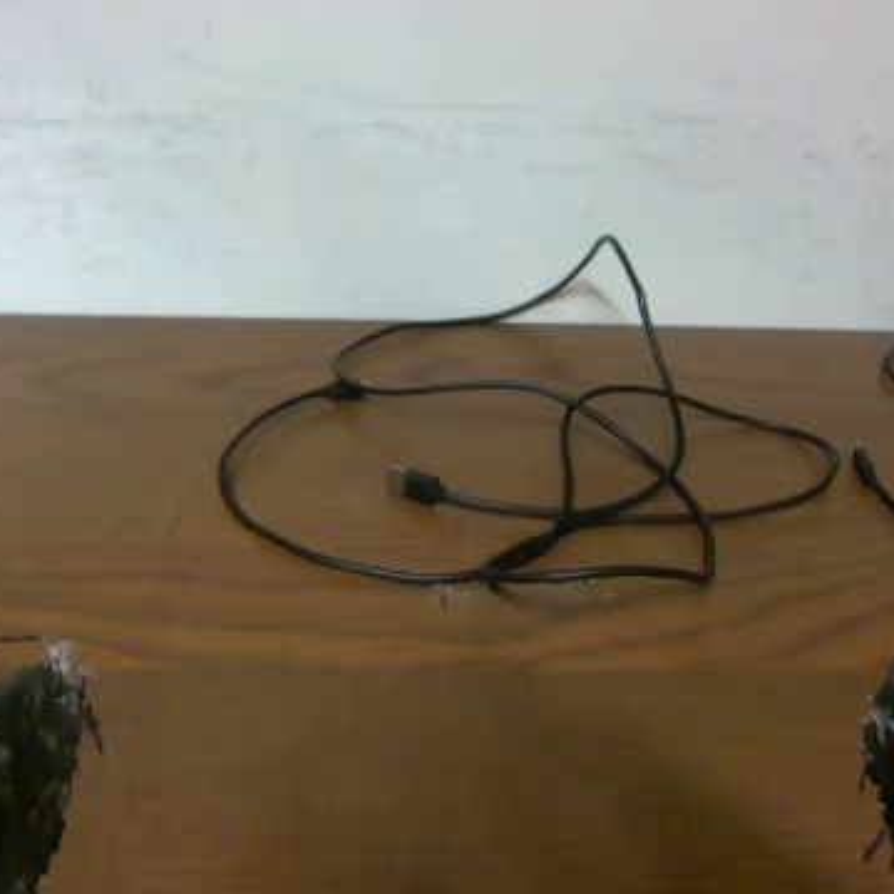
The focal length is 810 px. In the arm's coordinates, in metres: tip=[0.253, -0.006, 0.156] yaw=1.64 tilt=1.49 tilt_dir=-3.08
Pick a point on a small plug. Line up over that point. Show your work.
Small plug: at (418, 485)
Spot straight below the gripper: below the image
Offset right in the image ≈ -0.016 m
Offset up in the image ≈ 0.289 m
Image right, in the arm's axes = (cos(yaw), sin(yaw)) = (cos(1.64), sin(1.64)) = (-0.069, 0.998)
Image up, in the arm's axes = (-sin(yaw), cos(yaw)) = (-0.998, -0.069)
Move = offset right × image right + offset up × image up = -0.016 × (-0.069, 0.998) + 0.289 × (-0.998, -0.069) = (-0.287, -0.036) m
Target = tip + move = (0.253, -0.006) + (-0.287, -0.036) = (-0.034, -0.042) m
Length of the move = √((-0.287)² + (-0.036)²) = 0.289 m
Already lined up (within 0.02 m)? 0.289 ≥ 0.02, so no
